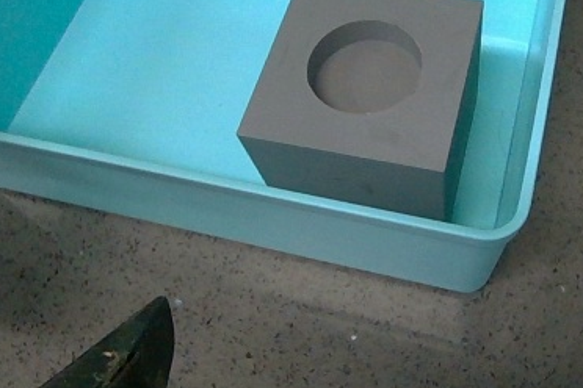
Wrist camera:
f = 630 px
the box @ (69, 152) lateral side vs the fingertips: Left.
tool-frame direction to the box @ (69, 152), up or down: Down.
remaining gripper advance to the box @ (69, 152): 5.6 in.
